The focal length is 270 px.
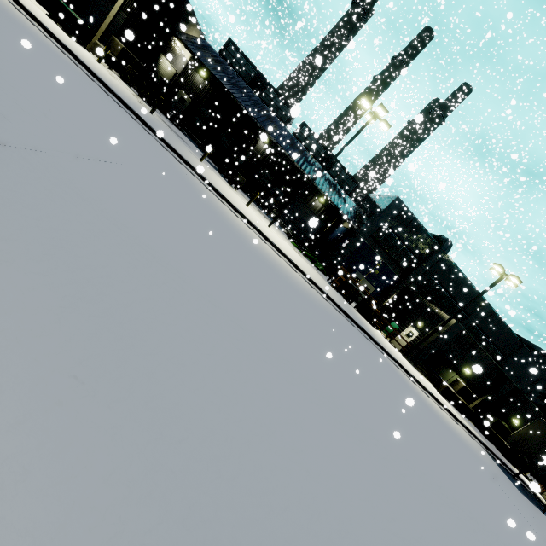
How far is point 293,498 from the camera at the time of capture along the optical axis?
285cm

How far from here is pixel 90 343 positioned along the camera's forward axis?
7.97ft

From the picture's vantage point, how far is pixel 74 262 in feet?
9.89

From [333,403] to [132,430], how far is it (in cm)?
432

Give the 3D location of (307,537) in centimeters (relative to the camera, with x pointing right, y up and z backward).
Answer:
(33, -254, -262)

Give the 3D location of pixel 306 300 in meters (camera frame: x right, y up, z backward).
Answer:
(1.38, -1.14, -11.21)

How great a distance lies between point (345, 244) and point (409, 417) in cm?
2018

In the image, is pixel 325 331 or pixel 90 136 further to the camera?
pixel 325 331

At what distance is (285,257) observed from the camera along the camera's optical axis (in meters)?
15.0

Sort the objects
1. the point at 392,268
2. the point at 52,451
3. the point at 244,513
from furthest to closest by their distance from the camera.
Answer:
the point at 392,268, the point at 244,513, the point at 52,451

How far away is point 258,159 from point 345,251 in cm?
1479

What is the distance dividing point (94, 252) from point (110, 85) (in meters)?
13.5

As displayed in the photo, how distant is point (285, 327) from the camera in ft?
22.0

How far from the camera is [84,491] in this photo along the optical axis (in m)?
1.65

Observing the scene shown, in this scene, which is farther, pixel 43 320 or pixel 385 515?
pixel 385 515

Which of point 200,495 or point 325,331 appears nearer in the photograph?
point 200,495

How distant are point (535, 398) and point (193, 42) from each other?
67.8 metres

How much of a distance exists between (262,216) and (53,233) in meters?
20.9

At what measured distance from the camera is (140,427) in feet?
7.18

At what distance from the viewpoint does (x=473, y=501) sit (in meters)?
7.77

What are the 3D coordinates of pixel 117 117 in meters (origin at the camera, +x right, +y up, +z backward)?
(-5.81, 5.81, -10.20)

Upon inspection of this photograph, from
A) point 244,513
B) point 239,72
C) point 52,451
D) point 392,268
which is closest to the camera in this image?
point 52,451

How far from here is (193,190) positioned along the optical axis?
1058 cm
